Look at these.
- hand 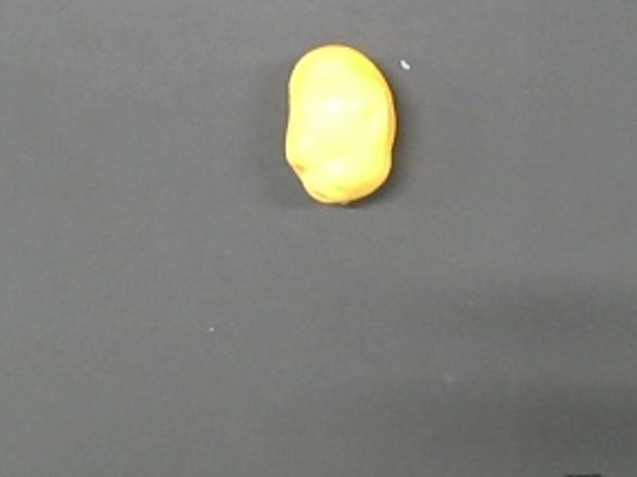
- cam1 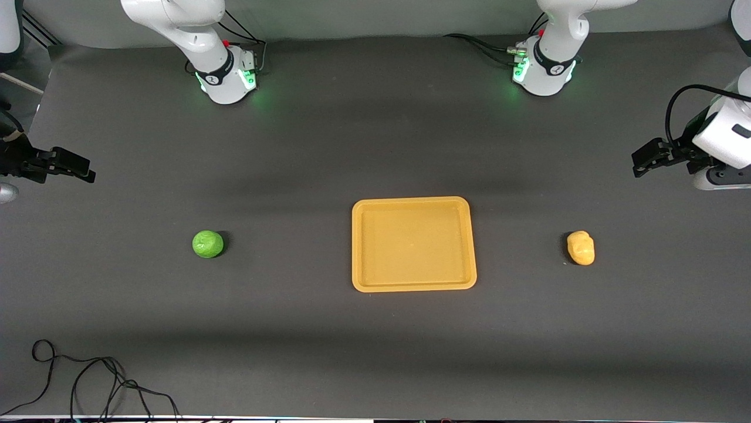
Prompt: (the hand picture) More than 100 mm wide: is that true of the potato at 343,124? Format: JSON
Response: {"result": false}

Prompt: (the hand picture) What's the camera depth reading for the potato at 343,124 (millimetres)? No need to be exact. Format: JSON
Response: {"result_mm": 504}

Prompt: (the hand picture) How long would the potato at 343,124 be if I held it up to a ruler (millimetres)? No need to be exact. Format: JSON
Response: {"result_mm": 93}

